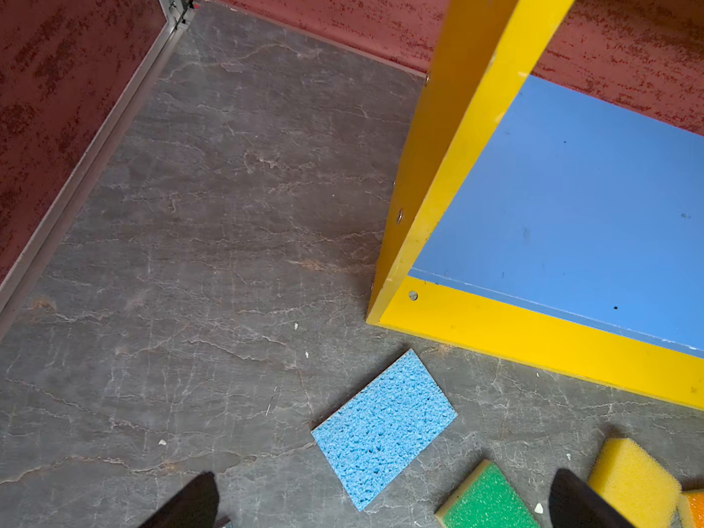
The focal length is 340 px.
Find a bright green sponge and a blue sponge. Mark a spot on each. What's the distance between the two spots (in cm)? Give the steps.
Bright green sponge: at (488, 521), depth ≈ 29.8 cm
Blue sponge: at (372, 438), depth ≈ 30.8 cm
Gap across the image ≈ 12.2 cm
Depth gap = 30.8 − 29.8 = 1.0 cm
Distance = √(gap across the image² + depth gap²) = √(12.2² + 1.0²) = 12.2 cm
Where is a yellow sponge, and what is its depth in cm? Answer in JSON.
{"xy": [632, 482], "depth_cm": 32.6}
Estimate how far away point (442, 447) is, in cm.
33.0
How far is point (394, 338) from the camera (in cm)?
35.3
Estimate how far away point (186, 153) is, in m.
0.37
